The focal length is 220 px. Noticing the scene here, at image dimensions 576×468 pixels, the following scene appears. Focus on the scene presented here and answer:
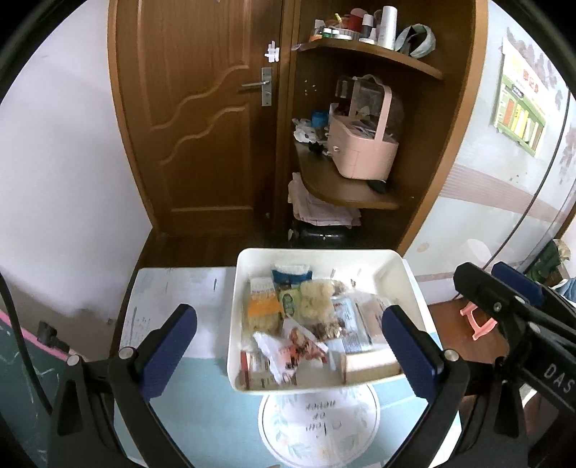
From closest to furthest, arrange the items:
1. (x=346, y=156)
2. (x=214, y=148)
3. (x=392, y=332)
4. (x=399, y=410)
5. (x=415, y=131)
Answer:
(x=392, y=332)
(x=399, y=410)
(x=415, y=131)
(x=346, y=156)
(x=214, y=148)

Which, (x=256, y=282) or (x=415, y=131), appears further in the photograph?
(x=415, y=131)

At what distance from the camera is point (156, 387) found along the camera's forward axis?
2.41 inches

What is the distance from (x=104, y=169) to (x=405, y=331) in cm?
121.6

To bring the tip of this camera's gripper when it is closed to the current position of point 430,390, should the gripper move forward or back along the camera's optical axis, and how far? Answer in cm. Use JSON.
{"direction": "back", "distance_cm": 7.5}

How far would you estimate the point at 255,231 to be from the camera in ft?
4.73

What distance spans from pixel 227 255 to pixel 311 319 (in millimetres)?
1054

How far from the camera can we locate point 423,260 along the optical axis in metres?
0.75

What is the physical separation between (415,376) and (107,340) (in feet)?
4.08

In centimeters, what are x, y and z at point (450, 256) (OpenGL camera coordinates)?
(68.7, -5.1, -74.5)

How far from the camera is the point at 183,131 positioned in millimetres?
912

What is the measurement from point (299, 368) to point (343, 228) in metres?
0.70

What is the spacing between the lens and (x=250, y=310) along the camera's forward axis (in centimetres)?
32.3

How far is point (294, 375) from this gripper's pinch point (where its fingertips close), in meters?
0.25

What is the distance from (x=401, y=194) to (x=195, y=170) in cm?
101.1

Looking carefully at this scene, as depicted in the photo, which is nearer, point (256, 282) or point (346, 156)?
point (256, 282)

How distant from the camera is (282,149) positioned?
1019mm

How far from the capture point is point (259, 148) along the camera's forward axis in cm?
103.3

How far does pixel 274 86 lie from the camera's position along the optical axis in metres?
0.80

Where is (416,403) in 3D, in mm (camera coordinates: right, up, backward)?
(237, -290, -273)

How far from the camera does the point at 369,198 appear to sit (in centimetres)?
60.0

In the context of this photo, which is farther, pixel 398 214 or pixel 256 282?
pixel 398 214

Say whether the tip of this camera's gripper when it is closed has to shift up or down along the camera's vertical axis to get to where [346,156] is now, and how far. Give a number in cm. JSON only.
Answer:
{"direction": "up", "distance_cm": 29.4}

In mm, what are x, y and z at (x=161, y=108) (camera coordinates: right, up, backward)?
(-604, 657, -800)

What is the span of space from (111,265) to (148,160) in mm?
600

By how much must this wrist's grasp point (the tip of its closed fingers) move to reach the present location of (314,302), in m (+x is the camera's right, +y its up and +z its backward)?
(0.046, -0.063, -0.226)

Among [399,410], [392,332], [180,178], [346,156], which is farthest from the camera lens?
[180,178]
